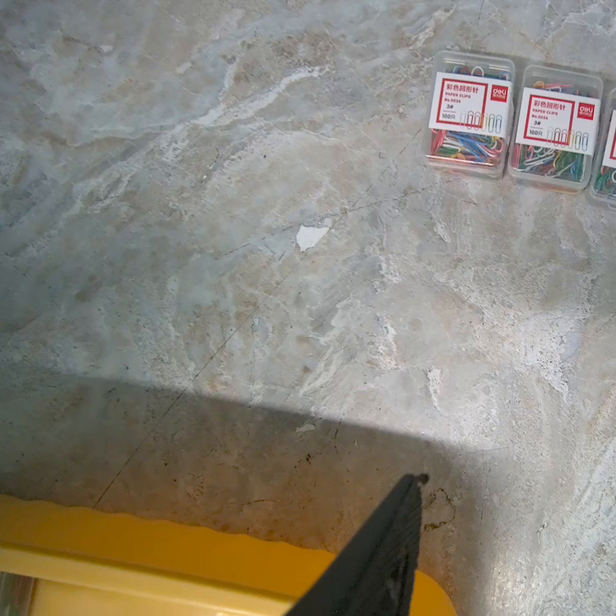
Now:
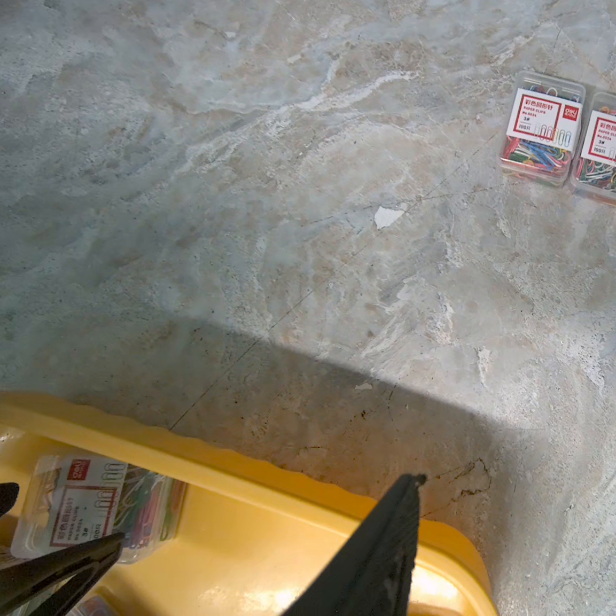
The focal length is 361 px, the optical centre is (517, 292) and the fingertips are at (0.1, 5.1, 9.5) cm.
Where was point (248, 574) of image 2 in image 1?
out of view
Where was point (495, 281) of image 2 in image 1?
[438, 292]
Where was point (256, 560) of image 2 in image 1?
out of view
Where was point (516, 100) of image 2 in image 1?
[437, 86]
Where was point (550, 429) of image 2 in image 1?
[513, 447]
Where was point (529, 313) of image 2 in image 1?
[479, 323]
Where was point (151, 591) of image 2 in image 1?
out of view
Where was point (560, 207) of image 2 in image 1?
[502, 201]
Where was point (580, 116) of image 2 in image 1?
[511, 96]
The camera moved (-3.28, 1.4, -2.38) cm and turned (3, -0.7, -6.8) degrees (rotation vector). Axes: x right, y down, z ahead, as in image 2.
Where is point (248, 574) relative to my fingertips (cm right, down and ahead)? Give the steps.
Match in image 1: out of view, so can't triangulate
Depth by eye ≈ 21.4 cm
Right of the camera ≈ -16.1 cm
Down from the camera ≈ 15.6 cm
From the fingertips = (right, down, depth) − fingertips = (-16.1, 15.6, 21.4) − (0.1, 5.1, 9.5) = (-16.2, 10.5, 11.9) cm
Between the fingers? no
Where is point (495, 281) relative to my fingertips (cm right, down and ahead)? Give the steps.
Match in image 1: (438, 292)
Lens distortion: small
Without the rotation = (438, 292) rotated by (-3, 0.7, 6.8) degrees = (442, 302)
Disparity in x = 442 − 495 = -53 px
Pixels from centre = 442 − 517 = -75 px
Depth = (focal length × move right − pixels from centre × move ahead) ÷ disparity = (361 × (-3.28) − (-75) × (-2.38)) ÷ (-53) = (-1184.08 − 178.5) ÷ (-53) = -1362.58 ÷ (-53) = 25.7 cm
Right of the camera = (x − centre x) × depth ÷ focal length = (495 − 517) × 25.7 ÷ 361 = -1.6 cm
Down from the camera = (y − centre y) × depth ÷ focal length = (281 − 292) × 25.7 ÷ 361 = -0.8 cm
From the fingertips = (right, down, depth) − fingertips = (-1.6, -0.8, 25.7) − (0.1, 5.1, 9.5) = (-1.7, -5.9, 16.2) cm
Between the fingers? no
